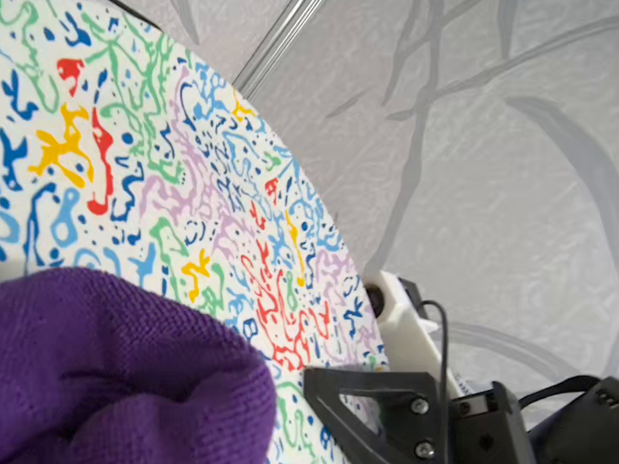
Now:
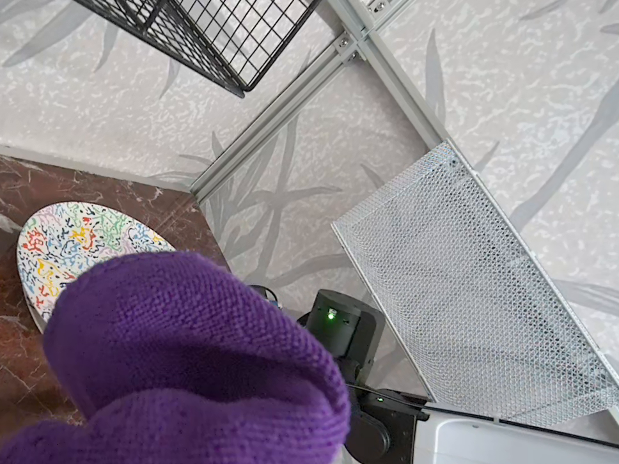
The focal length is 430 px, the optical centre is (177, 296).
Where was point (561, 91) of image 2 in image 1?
[372, 167]
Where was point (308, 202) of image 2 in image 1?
hidden
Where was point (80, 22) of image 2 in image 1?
out of view
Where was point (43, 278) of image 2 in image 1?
out of view
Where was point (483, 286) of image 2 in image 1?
hidden
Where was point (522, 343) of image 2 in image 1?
hidden
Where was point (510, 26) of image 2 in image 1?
[321, 122]
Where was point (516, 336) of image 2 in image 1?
hidden
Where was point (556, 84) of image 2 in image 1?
[366, 163]
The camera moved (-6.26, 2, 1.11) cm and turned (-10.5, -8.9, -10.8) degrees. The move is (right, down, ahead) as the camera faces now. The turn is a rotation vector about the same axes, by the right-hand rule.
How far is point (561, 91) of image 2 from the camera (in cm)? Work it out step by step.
In image 1: (372, 167)
Lens distortion: small, but non-square pixels can throw off triangulation
Estimated depth ≈ 56.7 cm
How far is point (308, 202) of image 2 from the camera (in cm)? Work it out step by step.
In image 1: hidden, so can't triangulate
Estimated depth ≈ 78.7 cm
